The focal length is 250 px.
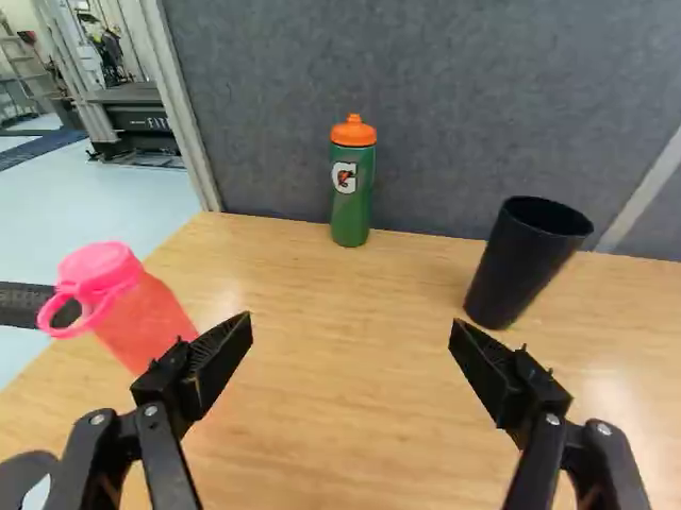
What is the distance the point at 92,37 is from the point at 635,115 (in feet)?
23.288

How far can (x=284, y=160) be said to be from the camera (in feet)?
1.665

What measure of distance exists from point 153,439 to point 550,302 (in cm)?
49.9

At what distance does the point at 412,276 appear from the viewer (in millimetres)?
437

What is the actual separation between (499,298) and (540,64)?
0.350 m

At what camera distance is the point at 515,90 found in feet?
1.269

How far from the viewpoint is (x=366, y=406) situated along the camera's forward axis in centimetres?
27.7

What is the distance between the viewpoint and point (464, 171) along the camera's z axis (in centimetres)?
47.4

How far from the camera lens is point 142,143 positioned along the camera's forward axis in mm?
2601

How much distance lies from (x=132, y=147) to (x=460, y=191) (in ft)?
11.411

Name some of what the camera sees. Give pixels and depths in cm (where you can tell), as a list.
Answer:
- black cup [521,261]: 27.7 cm
- green bottle [352,191]: 41.6 cm
- pink bottle [138,308]

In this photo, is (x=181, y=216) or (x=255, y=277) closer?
(x=255, y=277)

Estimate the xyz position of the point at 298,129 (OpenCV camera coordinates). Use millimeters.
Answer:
(-95, -251, 466)

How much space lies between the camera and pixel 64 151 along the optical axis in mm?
2934

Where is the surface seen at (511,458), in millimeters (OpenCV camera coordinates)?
(158, 190, 244)

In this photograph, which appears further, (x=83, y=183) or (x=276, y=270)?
(x=83, y=183)

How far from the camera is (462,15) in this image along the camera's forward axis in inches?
13.46

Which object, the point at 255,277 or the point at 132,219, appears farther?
the point at 132,219
